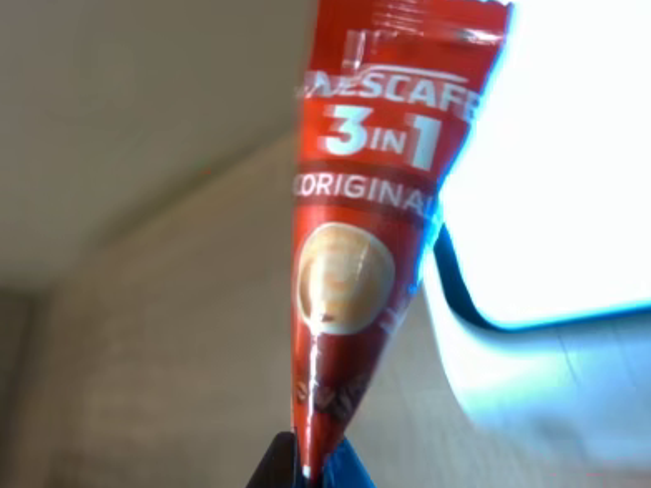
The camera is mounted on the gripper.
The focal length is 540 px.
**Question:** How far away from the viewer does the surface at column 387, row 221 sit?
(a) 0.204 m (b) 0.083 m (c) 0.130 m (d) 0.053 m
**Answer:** (b) 0.083 m

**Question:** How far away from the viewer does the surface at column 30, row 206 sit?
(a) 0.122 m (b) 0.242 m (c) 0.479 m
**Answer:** (c) 0.479 m

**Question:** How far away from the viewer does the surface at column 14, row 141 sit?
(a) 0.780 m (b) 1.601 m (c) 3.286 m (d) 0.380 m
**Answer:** (d) 0.380 m

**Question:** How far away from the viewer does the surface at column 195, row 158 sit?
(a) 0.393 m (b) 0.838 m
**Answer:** (a) 0.393 m

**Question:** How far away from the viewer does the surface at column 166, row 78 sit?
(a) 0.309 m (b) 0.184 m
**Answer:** (a) 0.309 m

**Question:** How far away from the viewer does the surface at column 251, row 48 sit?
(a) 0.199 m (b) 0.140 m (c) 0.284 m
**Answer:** (c) 0.284 m

